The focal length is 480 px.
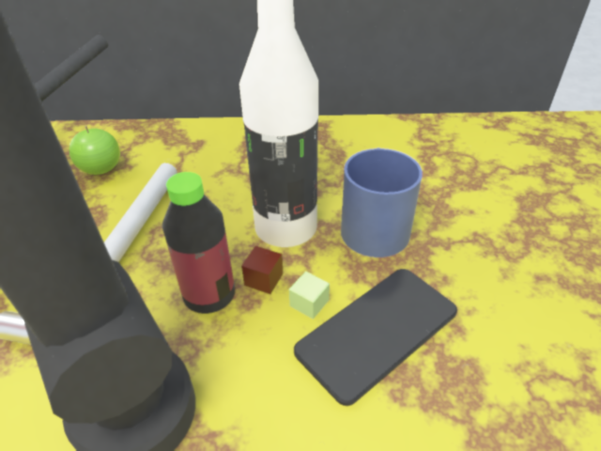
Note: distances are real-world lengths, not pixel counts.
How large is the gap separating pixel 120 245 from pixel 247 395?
9.03 inches

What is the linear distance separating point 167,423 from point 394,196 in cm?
29.2

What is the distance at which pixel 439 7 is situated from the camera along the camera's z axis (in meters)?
0.88

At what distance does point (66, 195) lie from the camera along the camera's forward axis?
238 millimetres

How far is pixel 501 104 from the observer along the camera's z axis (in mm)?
1019

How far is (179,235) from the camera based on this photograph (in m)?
0.42

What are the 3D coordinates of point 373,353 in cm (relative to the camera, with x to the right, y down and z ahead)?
(6.7, 11.9, 44.1)

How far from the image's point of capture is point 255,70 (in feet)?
1.41

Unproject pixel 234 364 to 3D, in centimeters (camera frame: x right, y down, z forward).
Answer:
(-6.2, 12.9, 44.4)

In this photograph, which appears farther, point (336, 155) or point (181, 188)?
point (336, 155)

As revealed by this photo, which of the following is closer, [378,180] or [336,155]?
[378,180]

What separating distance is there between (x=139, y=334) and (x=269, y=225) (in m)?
0.26

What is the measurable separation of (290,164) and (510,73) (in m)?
0.70

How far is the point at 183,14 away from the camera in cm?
88.5

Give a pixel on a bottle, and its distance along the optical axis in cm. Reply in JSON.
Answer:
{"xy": [197, 245], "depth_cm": 42.2}

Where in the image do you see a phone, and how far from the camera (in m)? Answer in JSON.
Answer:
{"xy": [374, 335], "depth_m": 0.455}

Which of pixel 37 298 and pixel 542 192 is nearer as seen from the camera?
pixel 37 298

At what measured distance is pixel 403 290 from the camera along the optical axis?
1.625 feet

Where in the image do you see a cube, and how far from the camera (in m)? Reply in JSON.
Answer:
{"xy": [309, 294], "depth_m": 0.467}

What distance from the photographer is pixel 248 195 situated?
2.058 ft
